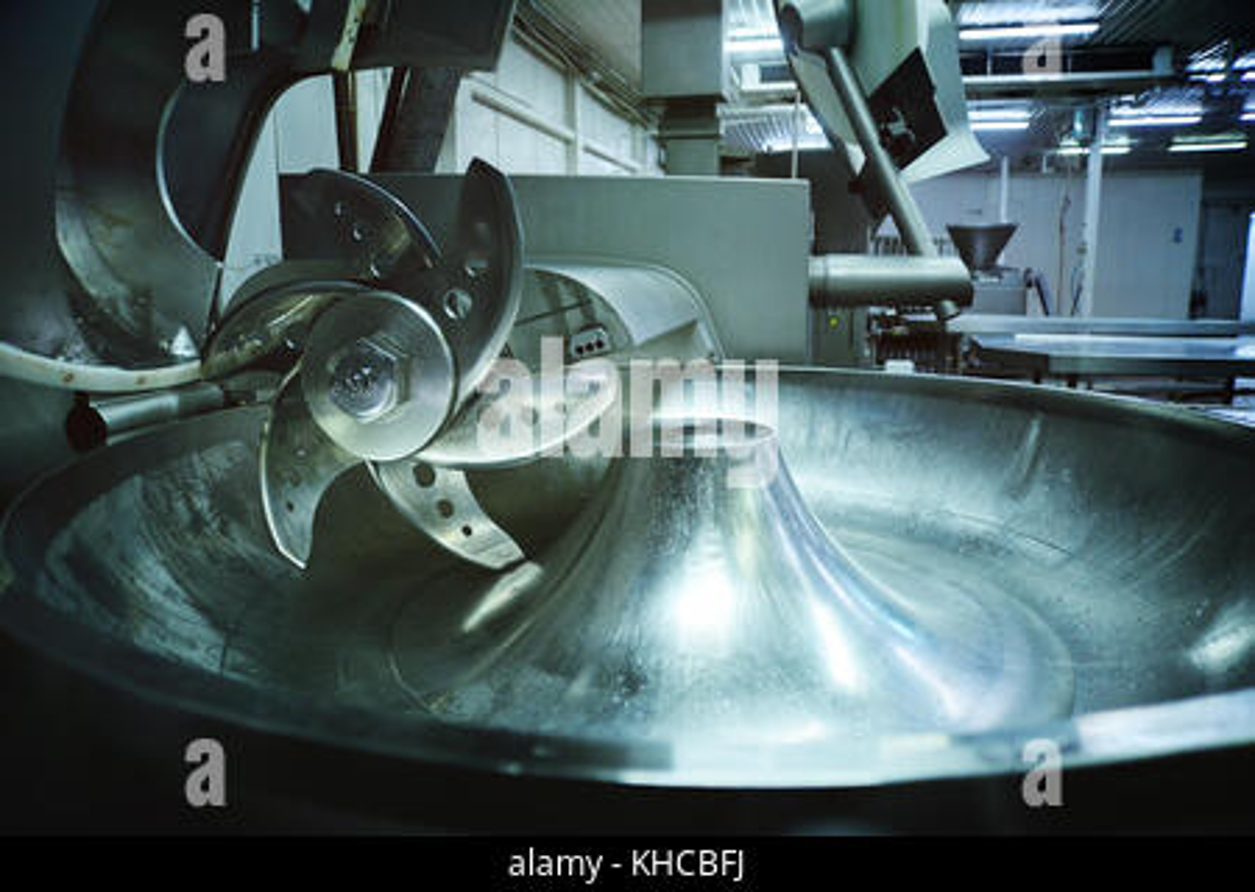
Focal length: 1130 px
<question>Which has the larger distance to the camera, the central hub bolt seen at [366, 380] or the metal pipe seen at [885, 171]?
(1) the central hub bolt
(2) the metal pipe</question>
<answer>(2)</answer>
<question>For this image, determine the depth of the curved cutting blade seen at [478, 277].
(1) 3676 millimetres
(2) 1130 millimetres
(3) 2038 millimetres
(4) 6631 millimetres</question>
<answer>(2)</answer>
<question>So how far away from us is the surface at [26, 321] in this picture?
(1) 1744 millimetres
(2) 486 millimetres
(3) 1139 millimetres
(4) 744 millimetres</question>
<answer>(3)</answer>
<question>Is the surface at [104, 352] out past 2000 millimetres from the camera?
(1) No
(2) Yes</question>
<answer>(1)</answer>
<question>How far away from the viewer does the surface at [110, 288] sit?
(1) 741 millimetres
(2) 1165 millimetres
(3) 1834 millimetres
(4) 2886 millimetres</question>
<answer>(2)</answer>
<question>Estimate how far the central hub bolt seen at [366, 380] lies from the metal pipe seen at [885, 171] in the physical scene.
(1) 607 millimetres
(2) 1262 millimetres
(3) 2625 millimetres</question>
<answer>(2)</answer>
